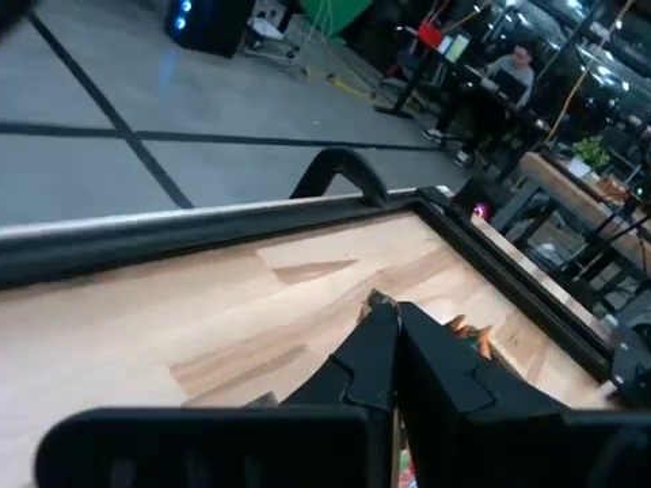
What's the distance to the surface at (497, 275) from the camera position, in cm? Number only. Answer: 53.2
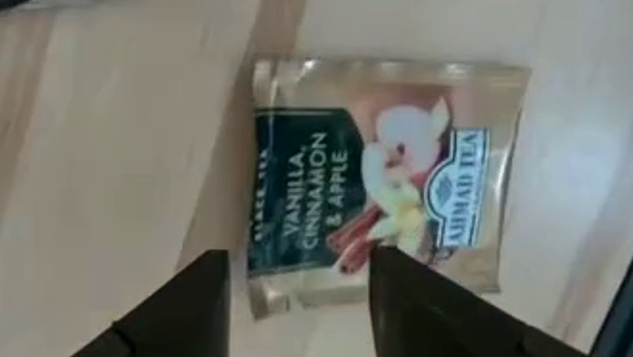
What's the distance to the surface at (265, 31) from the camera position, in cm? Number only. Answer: 14.6
